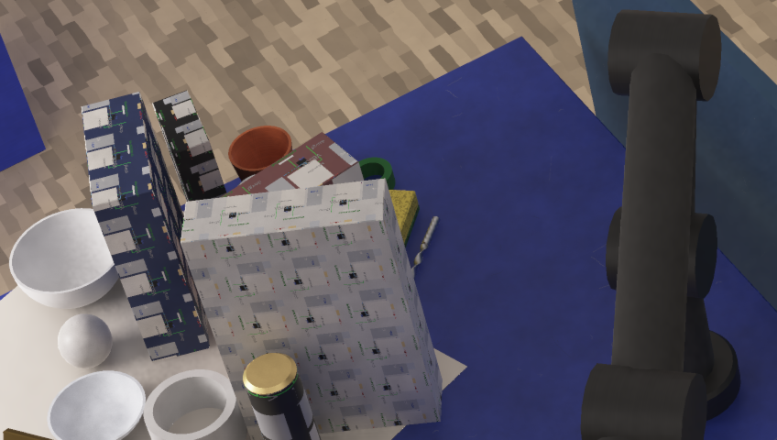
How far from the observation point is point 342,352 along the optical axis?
275.0cm

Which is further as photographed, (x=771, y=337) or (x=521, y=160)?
(x=521, y=160)

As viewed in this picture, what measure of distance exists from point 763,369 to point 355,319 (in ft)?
1.33

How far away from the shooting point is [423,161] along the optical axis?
3.09 meters

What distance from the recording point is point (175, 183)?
448.0 centimetres

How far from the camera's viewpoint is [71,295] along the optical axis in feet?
9.78

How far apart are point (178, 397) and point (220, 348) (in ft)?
0.47

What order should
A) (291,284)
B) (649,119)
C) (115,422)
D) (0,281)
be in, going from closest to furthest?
1. (649,119)
2. (291,284)
3. (115,422)
4. (0,281)

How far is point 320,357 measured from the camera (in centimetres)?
275.6

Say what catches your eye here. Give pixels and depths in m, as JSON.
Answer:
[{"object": "ball", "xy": [84, 341], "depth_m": 2.929}, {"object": "box", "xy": [317, 301], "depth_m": 2.700}]

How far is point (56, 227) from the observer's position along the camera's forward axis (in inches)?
121.01

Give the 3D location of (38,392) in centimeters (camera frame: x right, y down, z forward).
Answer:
(-36.4, 18.0, 295.8)

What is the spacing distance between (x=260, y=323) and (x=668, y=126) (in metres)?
0.46

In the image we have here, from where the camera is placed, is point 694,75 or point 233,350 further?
point 233,350

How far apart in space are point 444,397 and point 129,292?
1.109ft

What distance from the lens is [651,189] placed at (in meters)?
2.47

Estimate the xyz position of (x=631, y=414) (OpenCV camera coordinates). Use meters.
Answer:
(0.198, 0.158, 2.313)

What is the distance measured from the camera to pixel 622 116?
3.25 m
